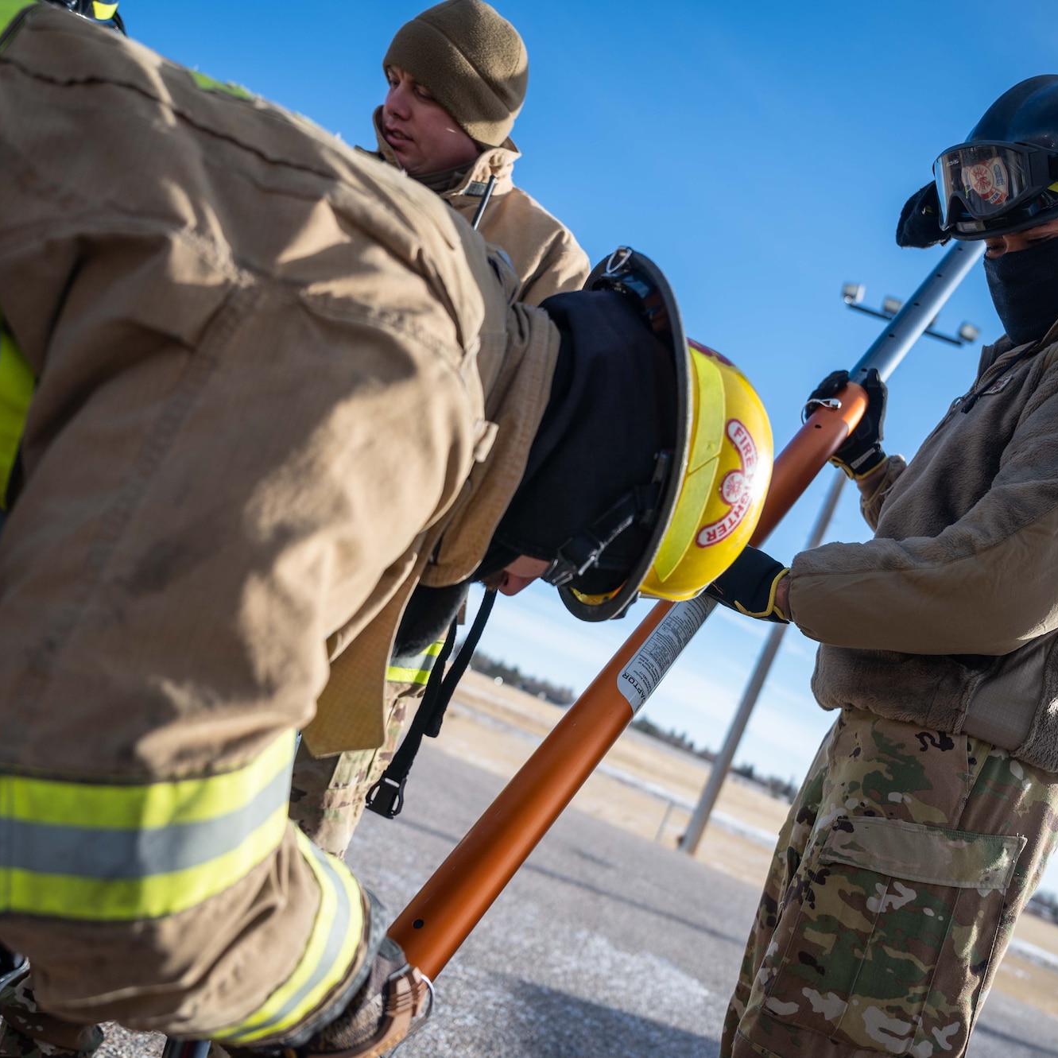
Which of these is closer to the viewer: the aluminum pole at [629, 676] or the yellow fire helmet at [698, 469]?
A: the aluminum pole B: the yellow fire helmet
B: the yellow fire helmet
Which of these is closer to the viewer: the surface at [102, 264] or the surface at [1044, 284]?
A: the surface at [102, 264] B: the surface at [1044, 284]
A: the surface at [102, 264]
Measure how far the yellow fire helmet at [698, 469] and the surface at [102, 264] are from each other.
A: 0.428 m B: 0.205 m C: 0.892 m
A: 0.428 m
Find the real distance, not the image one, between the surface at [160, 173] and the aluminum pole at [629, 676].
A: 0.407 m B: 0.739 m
B: 0.739 m
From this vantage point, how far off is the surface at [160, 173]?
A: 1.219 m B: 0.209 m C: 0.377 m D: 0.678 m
D: 0.678 m
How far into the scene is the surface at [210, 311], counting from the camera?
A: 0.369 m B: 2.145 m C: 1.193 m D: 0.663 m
D: 0.663 m
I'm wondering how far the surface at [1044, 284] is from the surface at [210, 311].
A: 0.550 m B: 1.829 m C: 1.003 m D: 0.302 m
C: 1.003 m
